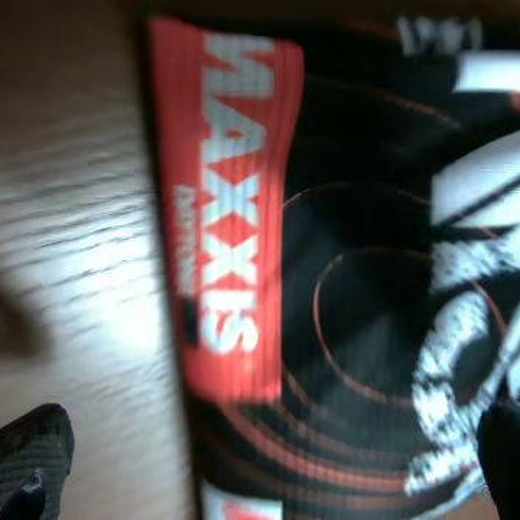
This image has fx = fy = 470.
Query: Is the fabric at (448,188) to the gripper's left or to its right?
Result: right
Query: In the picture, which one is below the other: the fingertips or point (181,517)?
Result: point (181,517)
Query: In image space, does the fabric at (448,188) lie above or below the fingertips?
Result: above
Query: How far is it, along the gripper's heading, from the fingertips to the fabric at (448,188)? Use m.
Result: 0.018 meters
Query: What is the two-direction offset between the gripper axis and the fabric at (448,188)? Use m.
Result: right: 0.035 meters, up: 0.044 meters
